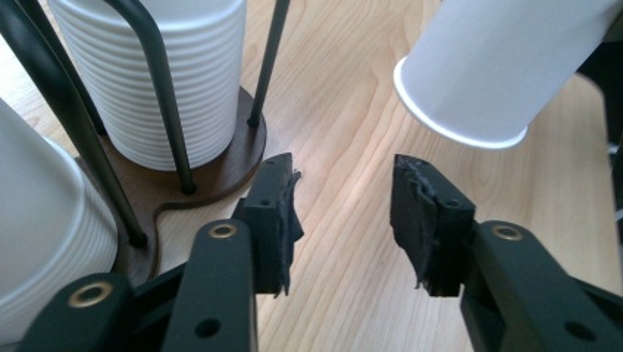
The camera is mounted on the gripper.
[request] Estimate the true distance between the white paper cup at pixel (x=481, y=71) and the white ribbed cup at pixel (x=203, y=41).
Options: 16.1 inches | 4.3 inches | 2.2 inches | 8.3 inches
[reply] 4.3 inches
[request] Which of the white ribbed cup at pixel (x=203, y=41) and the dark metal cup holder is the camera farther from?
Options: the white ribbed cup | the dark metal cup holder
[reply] the dark metal cup holder
